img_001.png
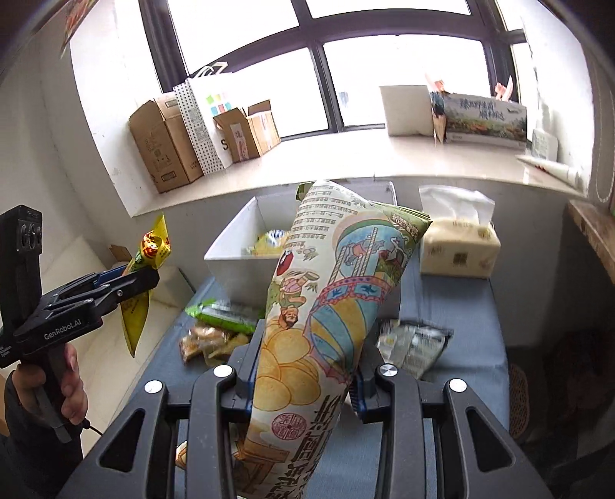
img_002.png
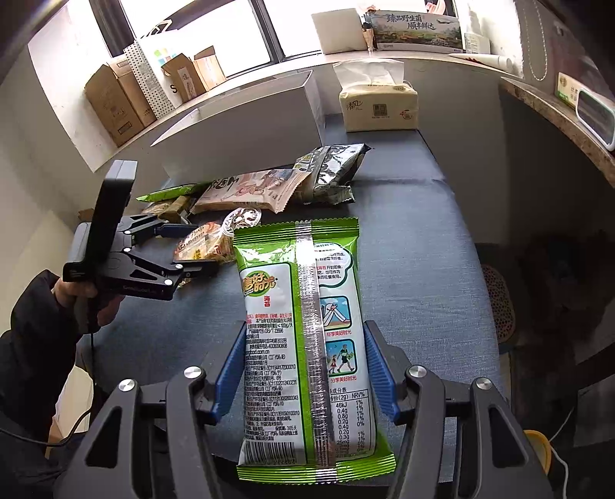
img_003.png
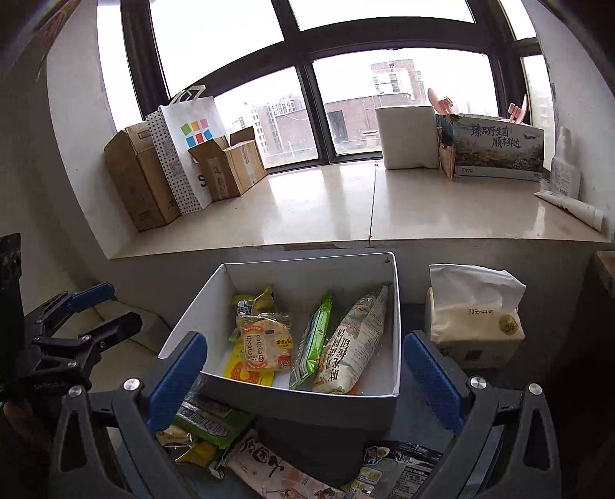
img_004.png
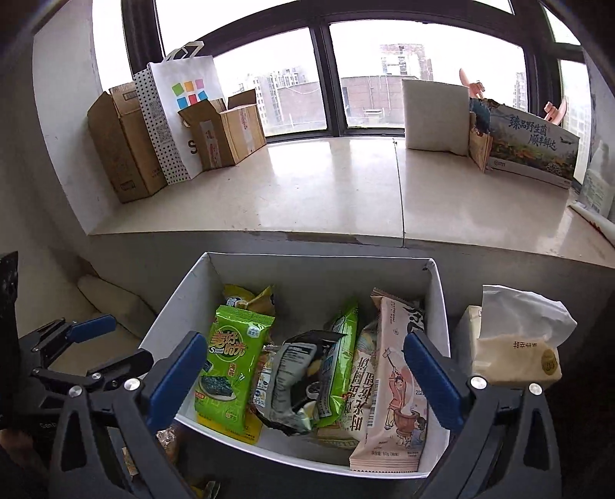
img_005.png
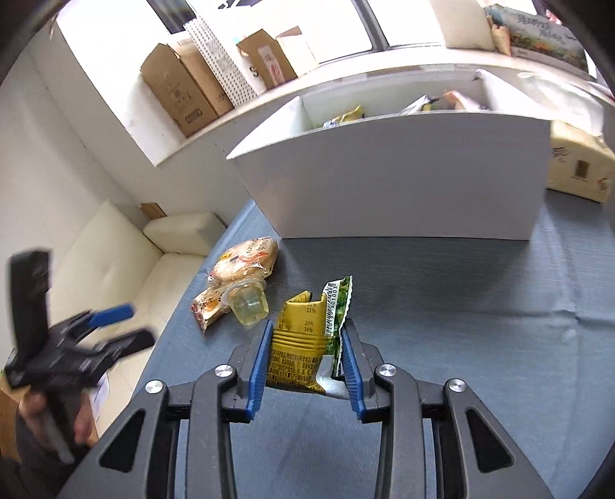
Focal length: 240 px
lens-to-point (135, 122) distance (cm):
56
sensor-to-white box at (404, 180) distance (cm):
16
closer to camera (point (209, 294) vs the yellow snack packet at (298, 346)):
yellow snack packet at (298, 346)
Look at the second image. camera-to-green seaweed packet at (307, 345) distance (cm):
10
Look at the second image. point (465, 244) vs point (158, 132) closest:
point (465, 244)
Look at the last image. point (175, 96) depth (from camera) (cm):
59
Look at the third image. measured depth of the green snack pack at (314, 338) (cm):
30
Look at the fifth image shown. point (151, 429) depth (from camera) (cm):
4
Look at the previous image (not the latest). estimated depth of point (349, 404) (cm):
18
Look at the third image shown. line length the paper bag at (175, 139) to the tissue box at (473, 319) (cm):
85
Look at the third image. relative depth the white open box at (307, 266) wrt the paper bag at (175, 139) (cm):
-24
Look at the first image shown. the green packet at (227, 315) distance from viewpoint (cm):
35
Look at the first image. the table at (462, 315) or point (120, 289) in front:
point (120, 289)
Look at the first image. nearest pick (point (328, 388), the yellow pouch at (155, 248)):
point (328, 388)
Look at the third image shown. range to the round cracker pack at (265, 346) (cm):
33
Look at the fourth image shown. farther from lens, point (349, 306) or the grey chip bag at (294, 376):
point (349, 306)
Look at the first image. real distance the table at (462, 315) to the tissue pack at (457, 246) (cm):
10
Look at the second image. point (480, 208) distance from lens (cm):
57
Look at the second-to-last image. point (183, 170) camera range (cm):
58
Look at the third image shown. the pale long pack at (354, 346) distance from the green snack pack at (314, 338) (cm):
6
